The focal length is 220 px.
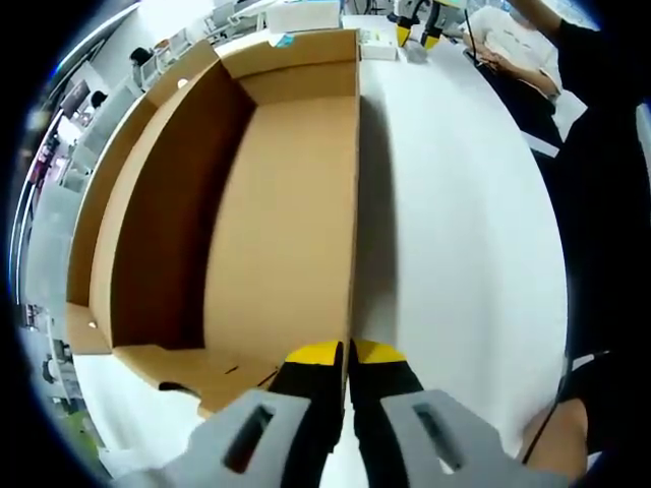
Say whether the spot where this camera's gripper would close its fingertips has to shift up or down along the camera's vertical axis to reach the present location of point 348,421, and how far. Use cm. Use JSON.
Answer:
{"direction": "down", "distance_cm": 9.1}

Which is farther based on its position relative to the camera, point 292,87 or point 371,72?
point 371,72

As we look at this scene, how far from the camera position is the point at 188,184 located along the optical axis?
0.510ft

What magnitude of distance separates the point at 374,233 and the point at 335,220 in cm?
3.3

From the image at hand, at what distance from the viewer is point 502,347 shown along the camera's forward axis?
130 mm

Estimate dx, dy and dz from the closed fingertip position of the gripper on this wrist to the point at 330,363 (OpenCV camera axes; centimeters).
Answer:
(-0.2, -0.2, -4.5)

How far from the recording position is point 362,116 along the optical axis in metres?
0.202

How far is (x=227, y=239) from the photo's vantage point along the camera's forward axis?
17.6cm

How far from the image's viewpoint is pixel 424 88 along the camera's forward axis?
21.1 centimetres

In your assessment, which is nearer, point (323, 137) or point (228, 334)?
point (228, 334)

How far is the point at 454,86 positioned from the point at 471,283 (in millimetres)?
272

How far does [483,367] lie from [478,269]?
0.085 metres

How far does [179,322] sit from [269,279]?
0.099 m

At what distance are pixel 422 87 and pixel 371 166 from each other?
162mm

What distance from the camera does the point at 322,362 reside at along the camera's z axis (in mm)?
80

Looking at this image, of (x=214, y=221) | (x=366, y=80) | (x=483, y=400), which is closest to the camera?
(x=483, y=400)

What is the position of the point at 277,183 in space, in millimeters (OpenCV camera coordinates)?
(-58, -58, 185)

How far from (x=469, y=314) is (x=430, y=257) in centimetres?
5.8

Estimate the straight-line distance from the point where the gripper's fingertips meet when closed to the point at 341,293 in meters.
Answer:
0.035

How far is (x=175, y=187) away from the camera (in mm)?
140

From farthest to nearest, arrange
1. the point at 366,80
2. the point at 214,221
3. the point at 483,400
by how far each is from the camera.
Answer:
the point at 366,80
the point at 214,221
the point at 483,400

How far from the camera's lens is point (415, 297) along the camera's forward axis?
0.496ft

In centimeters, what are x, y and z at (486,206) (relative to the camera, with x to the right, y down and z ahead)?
(13.6, -3.7, 16.3)

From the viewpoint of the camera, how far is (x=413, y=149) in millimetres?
185

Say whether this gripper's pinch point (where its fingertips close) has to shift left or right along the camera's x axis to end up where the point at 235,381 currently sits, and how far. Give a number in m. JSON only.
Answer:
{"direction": "left", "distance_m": 0.061}

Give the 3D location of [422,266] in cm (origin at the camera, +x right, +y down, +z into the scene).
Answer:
(6.3, 1.6, 15.7)

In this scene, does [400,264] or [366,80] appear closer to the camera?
[400,264]
